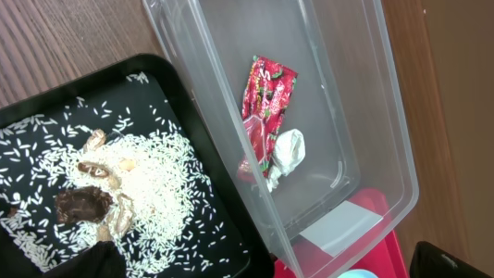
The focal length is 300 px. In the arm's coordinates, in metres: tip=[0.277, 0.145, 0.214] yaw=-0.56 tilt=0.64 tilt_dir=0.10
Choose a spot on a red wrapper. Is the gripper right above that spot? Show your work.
Red wrapper: at (272, 77)
Where the gripper would land: (148, 167)
Offset right in the picture ≈ 0.129 m
Offset up in the picture ≈ 0.095 m
Picture right, in the arm's axes = (cos(yaw), sin(yaw)) = (cos(-0.56), sin(-0.56)) = (0.847, -0.531)
Picture up, in the arm's axes = (-sin(yaw), cos(yaw)) = (0.531, 0.847)
Move = offset right · picture right + offset up · picture up = 0.129 · (0.847, -0.531) + 0.095 · (0.531, 0.847) = (0.160, 0.012) m
Goal = tip + move = (0.277, 0.145) + (0.160, 0.012) = (0.437, 0.157) m
Distance to move = √(0.160² + 0.012²) = 0.160 m
Lined up (within 0.02 m)? 0.160 ≥ 0.02, so no
